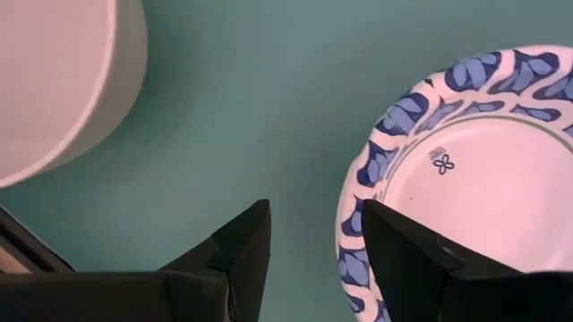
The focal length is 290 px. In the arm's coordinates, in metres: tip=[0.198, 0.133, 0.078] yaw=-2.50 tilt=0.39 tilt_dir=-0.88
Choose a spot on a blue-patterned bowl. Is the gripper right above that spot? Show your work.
Blue-patterned bowl: pixel (510, 84)
Going straight down, the gripper lands at: (307, 198)
Error right in the picture ≈ 0.100 m
Error up in the picture ≈ 0.061 m
Picture right, in the arm's axes = (cos(yaw), sin(yaw)) = (cos(-2.50), sin(-2.50)) = (-0.801, -0.598)
Picture up, in the arm's axes = (-sin(yaw), cos(yaw)) = (0.598, -0.801)
Move = error right × picture right + error up × picture up = 0.100 × (-0.801, -0.598) + 0.061 × (0.598, -0.801) = (-0.044, -0.109) m
Target = tip + move = (0.198, 0.133) + (-0.044, -0.109) = (0.154, 0.024) m
Length of the move = √((-0.044)² + (-0.109)²) = 0.118 m
Lined up (within 0.02 m)? 0.118 ≥ 0.02, so no
